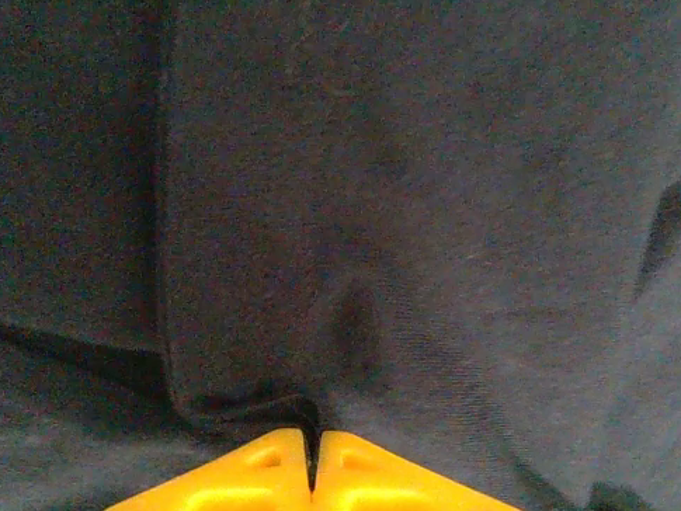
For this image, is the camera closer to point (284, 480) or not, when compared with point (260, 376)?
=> yes
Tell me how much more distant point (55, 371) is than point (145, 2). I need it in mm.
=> 22 mm
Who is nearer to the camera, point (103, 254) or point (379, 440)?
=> point (103, 254)
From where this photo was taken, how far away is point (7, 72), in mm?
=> 70 mm
